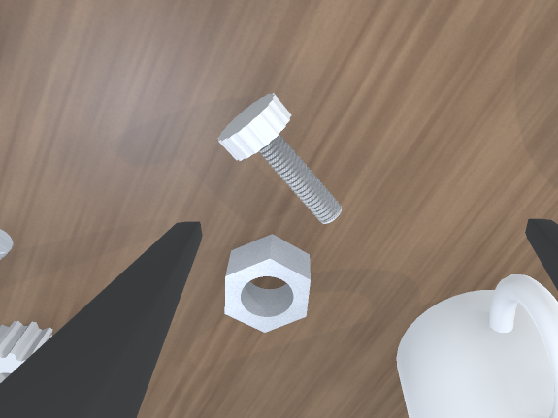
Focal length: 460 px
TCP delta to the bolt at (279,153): 3 centimetres to the left, 0 centimetres up, 4 centimetres forward
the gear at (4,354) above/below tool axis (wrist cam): 8 centimetres down
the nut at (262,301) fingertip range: 9 centimetres
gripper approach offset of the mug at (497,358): 2 centimetres
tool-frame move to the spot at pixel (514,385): 6 centimetres to the right, 7 centimetres down, 1 centimetre forward
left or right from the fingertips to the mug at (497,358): Right
